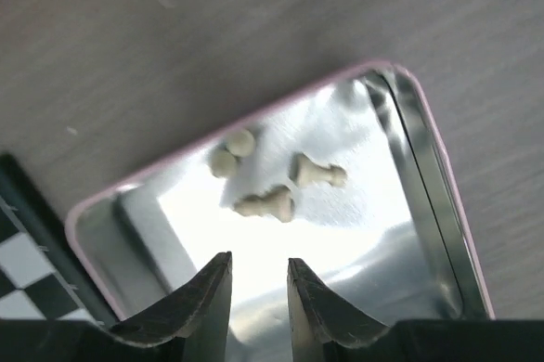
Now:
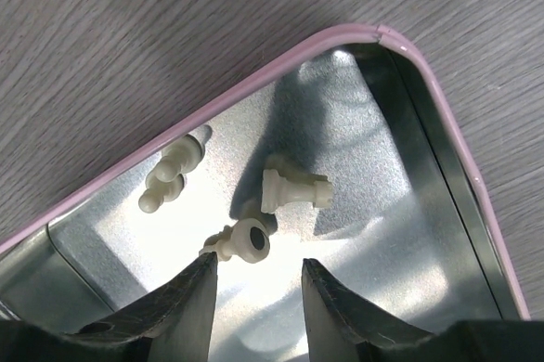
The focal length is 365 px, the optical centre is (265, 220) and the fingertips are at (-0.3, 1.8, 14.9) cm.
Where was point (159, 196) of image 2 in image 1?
[218, 171]
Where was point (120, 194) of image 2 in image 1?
[185, 169]
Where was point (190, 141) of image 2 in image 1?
[248, 132]
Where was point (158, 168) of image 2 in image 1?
[220, 150]
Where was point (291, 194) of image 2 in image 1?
[317, 174]
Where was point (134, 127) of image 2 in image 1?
[202, 118]
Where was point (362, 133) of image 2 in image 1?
[367, 138]
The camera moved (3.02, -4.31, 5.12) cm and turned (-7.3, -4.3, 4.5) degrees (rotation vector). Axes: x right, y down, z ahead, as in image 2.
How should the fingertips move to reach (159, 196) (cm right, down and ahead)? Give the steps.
Match in image 1: (218, 171)
Lens distortion: small
With the camera's turn undone = (218, 171) rotated by (7.3, 4.3, -4.5) degrees = (239, 126)
Parallax in x = 239 − 159 = 80 px
Pixels from centre = 239 − 265 = -26 px
Depth = (focal length × move right − pixels from centre × move ahead) / parallax = (365 × 3.02 − (-26) × 5.12) / 80 = (1102.3 − (-133.12)) / 80 = 1235.42 / 80 = 15.4 cm
Right of the camera = (x − centre x) × depth / focal length = (159 − 265) × 15.4 / 365 = -4.5 cm
Down from the camera = (y − centre y) × depth / focal length = (196 − 220) × 15.4 / 365 = -1.0 cm
From the fingertips = (right, down, depth) − fingertips = (-4.5, -1.0, 15.4) − (-0.3, 1.8, 14.9) = (-4.2, -2.8, 0.5) cm
Would closing now pinch that exact spot? no
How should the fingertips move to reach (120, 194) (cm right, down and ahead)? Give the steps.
Match in image 1: (185, 169)
Lens distortion: small
With the camera's turn undone = (185, 169) rotated by (7.3, 4.3, -4.5) degrees = (206, 127)
Parallax in x = 206 − 120 = 86 px
Pixels from centre = 206 − 265 = -59 px
Depth = (focal length × move right − pixels from centre × move ahead) / parallax = (365 × 3.02 − (-59) × 5.12) / 86 = (1102.3 − (-302.08)) / 86 = 1404.38 / 86 = 16.3 cm
Right of the camera = (x − centre x) × depth / focal length = (120 − 265) × 16.3 / 365 = -6.5 cm
Down from the camera = (y − centre y) × depth / focal length = (194 − 220) × 16.3 / 365 = -1.2 cm
From the fingertips = (right, down, depth) − fingertips = (-6.5, -1.2, 16.3) − (-0.3, 1.8, 14.9) = (-6.2, -3.0, 1.4) cm
Would closing now pinch that exact spot? no
